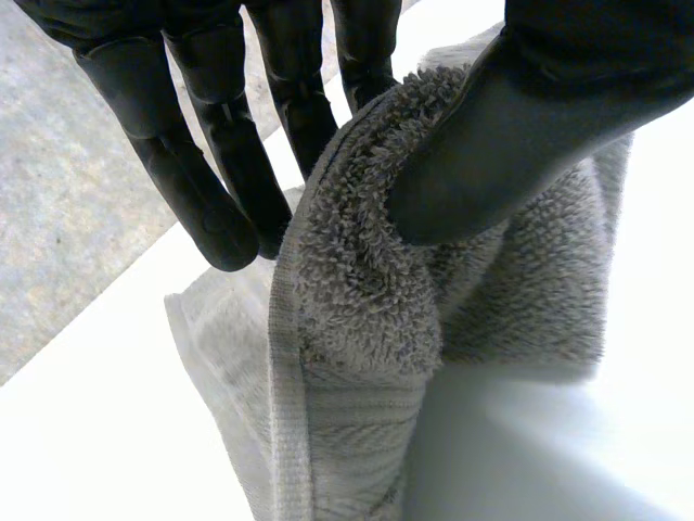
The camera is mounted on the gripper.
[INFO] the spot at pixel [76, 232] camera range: 644 millimetres
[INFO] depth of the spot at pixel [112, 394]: 456 millimetres
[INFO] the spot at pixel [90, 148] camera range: 639 millimetres
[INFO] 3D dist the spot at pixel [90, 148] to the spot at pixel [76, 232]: 130 millimetres
